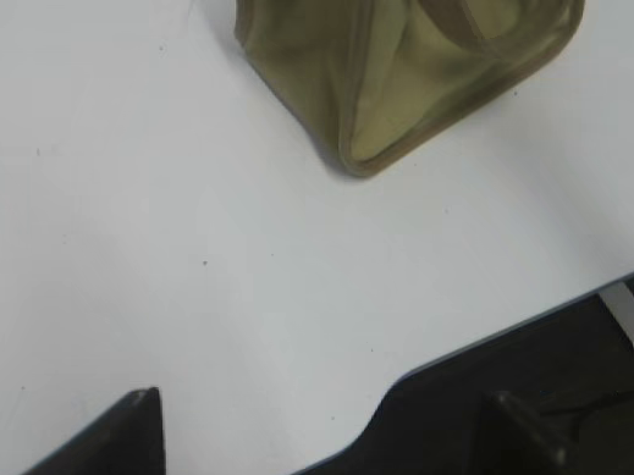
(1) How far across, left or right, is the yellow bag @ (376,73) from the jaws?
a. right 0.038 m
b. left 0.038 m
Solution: a
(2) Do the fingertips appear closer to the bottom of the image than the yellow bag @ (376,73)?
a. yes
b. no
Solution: a
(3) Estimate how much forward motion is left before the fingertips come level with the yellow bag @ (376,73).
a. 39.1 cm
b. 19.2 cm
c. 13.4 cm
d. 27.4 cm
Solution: d
